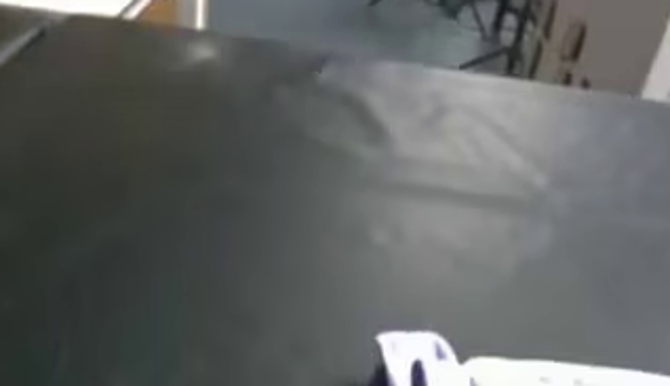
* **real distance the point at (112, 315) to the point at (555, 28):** 167.6 centimeters
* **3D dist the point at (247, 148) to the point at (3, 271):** 16.4 centimeters
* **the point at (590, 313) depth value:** 33.2 centimeters
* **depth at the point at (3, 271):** 29.9 centimeters
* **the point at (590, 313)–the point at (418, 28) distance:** 286.2 centimeters
